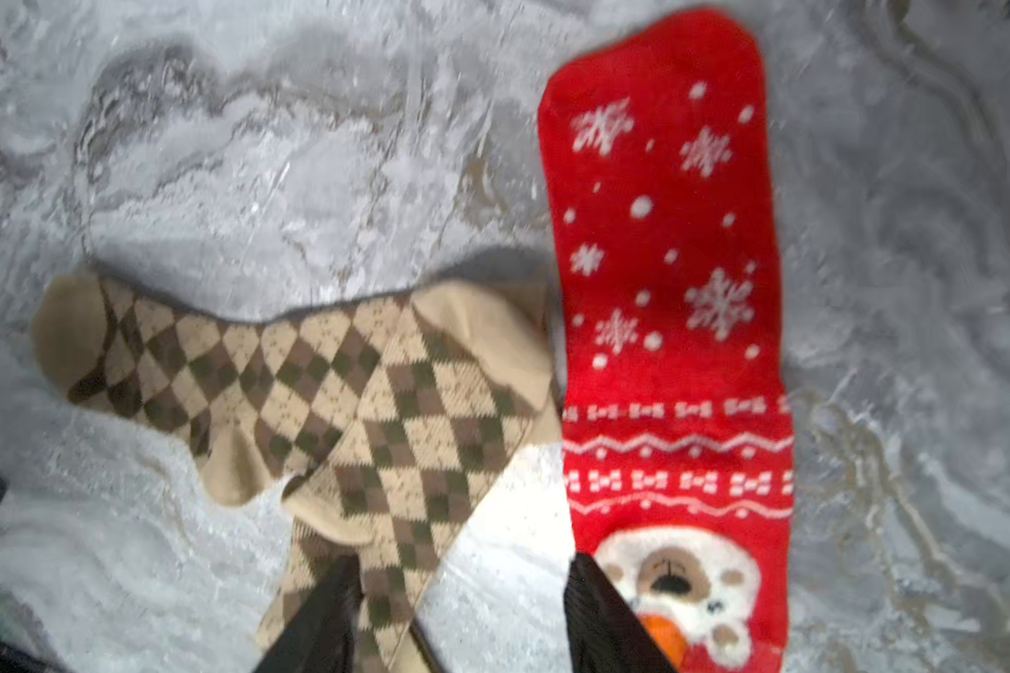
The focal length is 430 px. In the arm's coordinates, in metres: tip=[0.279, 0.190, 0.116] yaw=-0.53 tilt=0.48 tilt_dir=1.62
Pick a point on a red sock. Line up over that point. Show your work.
Red sock: at (670, 290)
Where the gripper would land: (538, 439)
Gap right in the image: about 0.052 m
Gap up in the image: about 0.063 m
Image right, in the arm's axes = (cos(yaw), sin(yaw)) = (cos(-0.53), sin(-0.53)) = (0.863, -0.506)
Image up, in the arm's axes = (-sin(yaw), cos(yaw)) = (0.506, 0.863)
Move = gap right * image right + gap up * image up = 0.052 * (0.863, -0.506) + 0.063 * (0.506, 0.863) = (0.077, 0.028) m
Target = tip + move = (0.279, 0.190) + (0.077, 0.028) = (0.356, 0.218) m
Distance to move = sqrt(0.077^2 + 0.028^2) = 0.082 m
Lined up before moving (within 0.02 m)? 0.082 >= 0.02, so no
